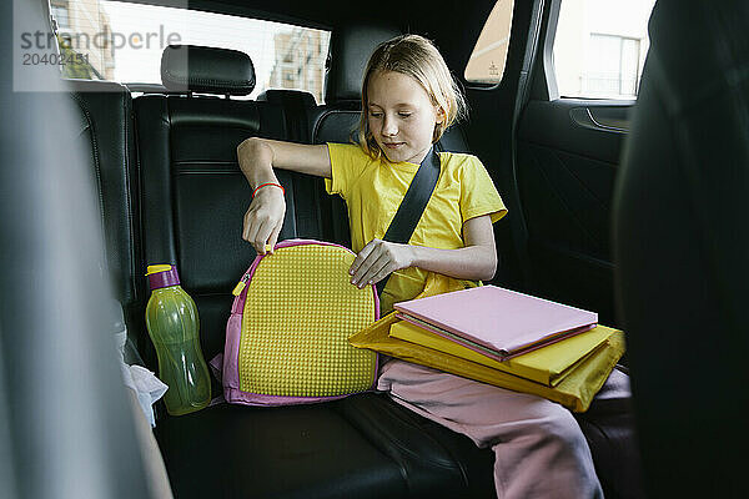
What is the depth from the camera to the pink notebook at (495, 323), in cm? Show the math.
Edge pixels: (396, 305), (597, 323)
Physical size across the line of sight ≈ 33.0 cm
Size in pixels = √((597 − 396)² + (323 − 305)²) = 202 px
Focal length ≈ 630 px
Distance from the camera = focal length × physical size ÷ size in pixels = 630 × 33.0 ÷ 202 = 102.9 cm
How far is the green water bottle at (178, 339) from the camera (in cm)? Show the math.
Edge pixels: (162, 263), (190, 413)
Physical size across the line of sight ≈ 30.7 cm
Size in pixels = √((190 − 162)² + (413 − 263)²) = 153 px
Distance from the camera = focal length × physical size ÷ size in pixels = 630 × 30.7 ÷ 153 = 126.4 cm
